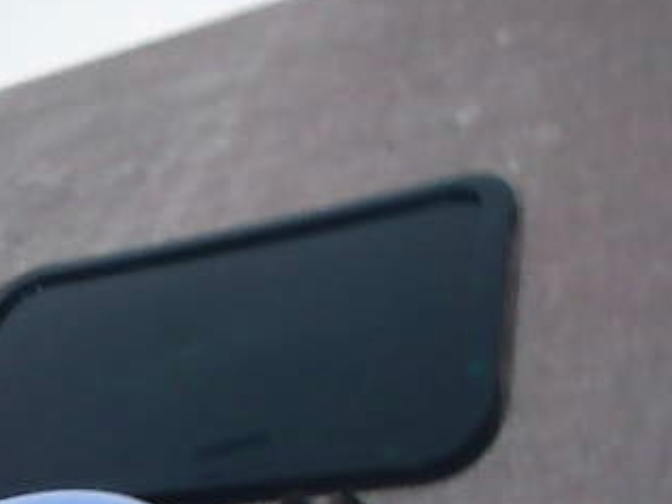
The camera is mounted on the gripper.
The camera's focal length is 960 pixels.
- Relative to the camera, is the point at <177, 111> nearer than the point at <615, 496>?
- Nope
- quick check: the point at <352, 259> or the point at <71, 286> closer to cam?
- The point at <352, 259>
- Give me the depth of the point at <268, 189>. (Unit: metres)
- 0.483 meters
- How far would I have to move to get from the point at <268, 189> to the point at <215, 242> in a straight line? (Unit: metres)
- 0.052 meters
- Give an estimate of the distance between the point at <177, 111> and the point at <352, 259>. (Unit: metres)
- 0.277 meters
- Give me the range from the camera to the point at <215, 242>. (Unit: metres)
- 0.444 meters
- What's the z-distance of the point at <469, 316> from the camera? (Unit: metres)
- 0.335 meters
- Tell me the distance between the point at <71, 286> and the point at <469, 316>. (Unit: metres)
- 0.221 meters
